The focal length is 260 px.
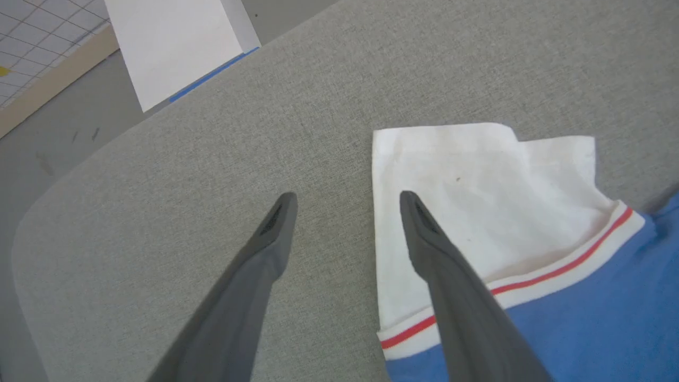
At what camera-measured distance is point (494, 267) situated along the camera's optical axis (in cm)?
14.8

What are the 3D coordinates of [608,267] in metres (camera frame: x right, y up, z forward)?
(0.153, -0.049, 0.137)

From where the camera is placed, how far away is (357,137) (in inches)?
6.52

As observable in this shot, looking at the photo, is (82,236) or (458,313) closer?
(458,313)

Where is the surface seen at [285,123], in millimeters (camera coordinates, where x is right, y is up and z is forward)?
(-35, 39, 176)

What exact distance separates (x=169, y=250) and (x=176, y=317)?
4.9cm

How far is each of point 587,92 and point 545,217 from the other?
7.7 centimetres

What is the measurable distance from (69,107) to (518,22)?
0.972 m

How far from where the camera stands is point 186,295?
0.600ft

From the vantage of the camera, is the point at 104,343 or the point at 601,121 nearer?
the point at 601,121

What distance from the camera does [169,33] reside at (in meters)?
0.437

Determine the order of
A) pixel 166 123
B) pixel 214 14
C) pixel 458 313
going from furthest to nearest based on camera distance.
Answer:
1. pixel 214 14
2. pixel 166 123
3. pixel 458 313

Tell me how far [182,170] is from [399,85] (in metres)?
0.163

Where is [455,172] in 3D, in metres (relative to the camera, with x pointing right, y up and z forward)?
(0.070, 0.006, 0.153)

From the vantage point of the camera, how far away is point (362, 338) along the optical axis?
161 mm

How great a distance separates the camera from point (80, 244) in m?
0.205

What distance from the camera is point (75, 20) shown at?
1.837 feet

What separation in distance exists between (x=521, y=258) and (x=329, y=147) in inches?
5.17

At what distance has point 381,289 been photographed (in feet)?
0.520

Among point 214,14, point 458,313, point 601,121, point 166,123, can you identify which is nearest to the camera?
point 458,313

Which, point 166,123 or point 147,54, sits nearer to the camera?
point 166,123

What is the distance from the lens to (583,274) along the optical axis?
14.0cm

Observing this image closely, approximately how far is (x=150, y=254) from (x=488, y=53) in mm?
269
